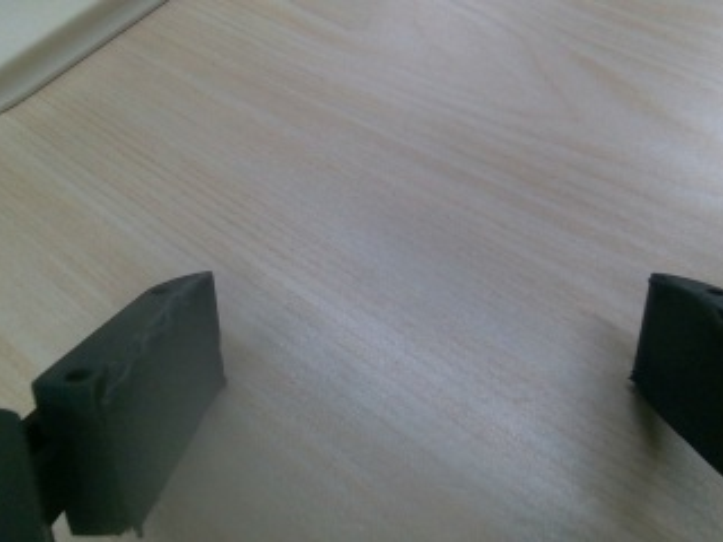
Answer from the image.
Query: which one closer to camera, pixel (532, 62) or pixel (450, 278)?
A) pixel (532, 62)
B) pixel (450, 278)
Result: B) pixel (450, 278)
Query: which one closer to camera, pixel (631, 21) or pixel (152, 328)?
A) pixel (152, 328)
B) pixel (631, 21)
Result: A) pixel (152, 328)
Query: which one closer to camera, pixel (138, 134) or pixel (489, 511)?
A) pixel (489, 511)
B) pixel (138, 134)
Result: A) pixel (489, 511)
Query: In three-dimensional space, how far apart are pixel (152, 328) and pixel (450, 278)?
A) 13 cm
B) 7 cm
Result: B) 7 cm
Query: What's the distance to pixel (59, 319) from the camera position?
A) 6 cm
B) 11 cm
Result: B) 11 cm
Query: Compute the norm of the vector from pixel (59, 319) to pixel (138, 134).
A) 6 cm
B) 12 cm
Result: A) 6 cm
